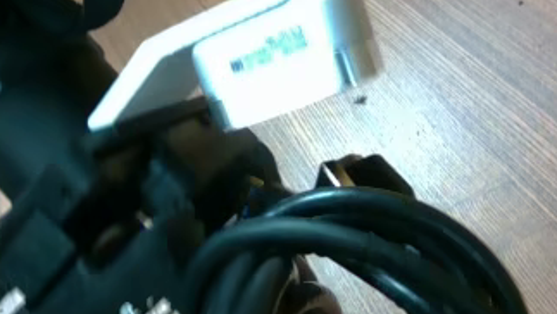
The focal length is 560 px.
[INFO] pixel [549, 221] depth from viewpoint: 0.346 m
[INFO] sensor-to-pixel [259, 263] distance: 0.095 m
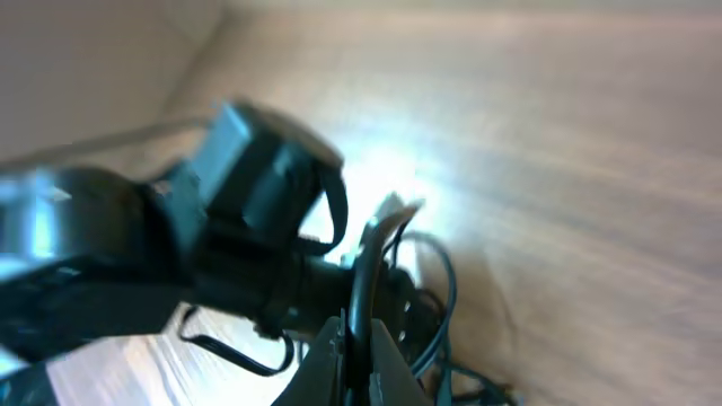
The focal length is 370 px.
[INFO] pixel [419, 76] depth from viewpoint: 0.466 m
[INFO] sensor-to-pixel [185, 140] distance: 0.698 m
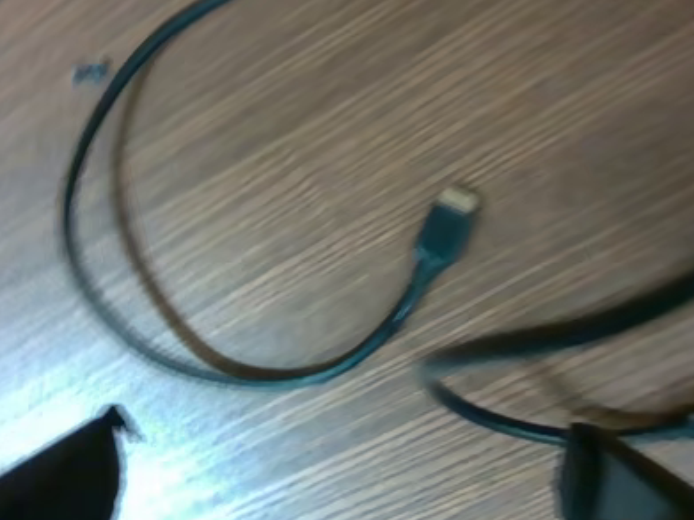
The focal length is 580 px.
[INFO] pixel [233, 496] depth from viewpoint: 0.228 m
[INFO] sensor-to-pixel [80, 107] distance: 0.246 m
